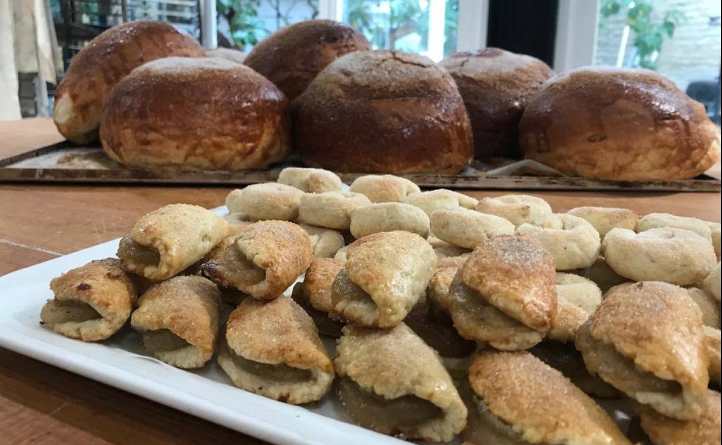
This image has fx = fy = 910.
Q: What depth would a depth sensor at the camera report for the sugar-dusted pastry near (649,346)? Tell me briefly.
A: Relative to the camera, the sugar-dusted pastry near (649,346) sits at a depth of 37.0 centimetres.
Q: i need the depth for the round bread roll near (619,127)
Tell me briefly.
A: The round bread roll near (619,127) appears at a camera distance of 79.0 centimetres.
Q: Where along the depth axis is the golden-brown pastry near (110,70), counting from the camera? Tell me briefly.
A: In camera coordinates, the golden-brown pastry near (110,70) has a depth of 91.3 centimetres.
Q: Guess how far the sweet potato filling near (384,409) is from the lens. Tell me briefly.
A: In camera coordinates, the sweet potato filling near (384,409) has a depth of 39.0 centimetres.
